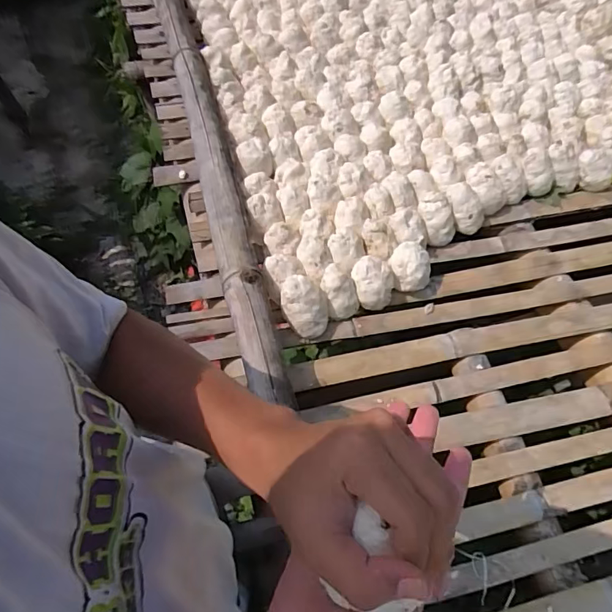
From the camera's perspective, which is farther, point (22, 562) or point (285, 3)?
point (285, 3)

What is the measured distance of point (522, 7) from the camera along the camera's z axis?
1177mm

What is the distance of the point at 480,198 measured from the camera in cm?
87.7

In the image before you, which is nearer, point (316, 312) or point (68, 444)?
point (68, 444)

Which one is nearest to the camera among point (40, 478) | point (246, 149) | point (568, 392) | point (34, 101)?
point (40, 478)

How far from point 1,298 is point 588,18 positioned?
143.1 cm

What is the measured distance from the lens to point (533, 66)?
105.4cm

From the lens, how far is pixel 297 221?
31.79 inches

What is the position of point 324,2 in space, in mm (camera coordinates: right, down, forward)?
(44, -712, 1121)

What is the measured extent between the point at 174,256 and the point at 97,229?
14.67 inches

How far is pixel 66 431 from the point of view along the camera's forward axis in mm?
239

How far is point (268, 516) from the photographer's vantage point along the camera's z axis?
0.613 meters

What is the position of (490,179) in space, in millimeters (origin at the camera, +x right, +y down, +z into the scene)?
(337, -230, 873)

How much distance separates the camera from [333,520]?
0.796 ft

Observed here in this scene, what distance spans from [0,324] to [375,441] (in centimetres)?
20.4

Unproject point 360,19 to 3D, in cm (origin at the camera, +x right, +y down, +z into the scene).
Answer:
(12.4, -65.7, 109.9)

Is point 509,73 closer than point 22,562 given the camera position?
No

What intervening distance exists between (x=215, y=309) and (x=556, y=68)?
0.929 m

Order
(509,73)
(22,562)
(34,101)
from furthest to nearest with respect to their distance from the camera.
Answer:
(34,101) > (509,73) > (22,562)

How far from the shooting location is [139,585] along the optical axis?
0.280 m

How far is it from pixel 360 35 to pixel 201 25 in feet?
1.198

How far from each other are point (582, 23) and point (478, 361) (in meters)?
0.961

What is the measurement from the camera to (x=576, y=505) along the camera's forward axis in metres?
0.645
